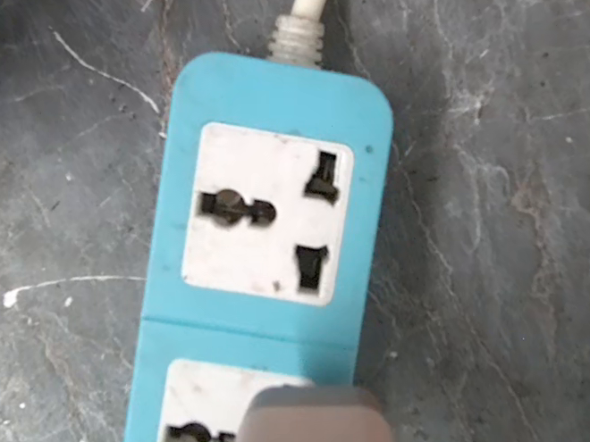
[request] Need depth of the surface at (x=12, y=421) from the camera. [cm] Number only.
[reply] 16.9
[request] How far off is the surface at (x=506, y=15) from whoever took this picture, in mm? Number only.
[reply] 154
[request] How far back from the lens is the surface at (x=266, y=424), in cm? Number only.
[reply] 9.4
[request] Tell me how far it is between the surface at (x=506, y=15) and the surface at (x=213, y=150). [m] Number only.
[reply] 0.086
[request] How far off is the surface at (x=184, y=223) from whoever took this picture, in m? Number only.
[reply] 0.130
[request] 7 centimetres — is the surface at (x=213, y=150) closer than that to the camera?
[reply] no
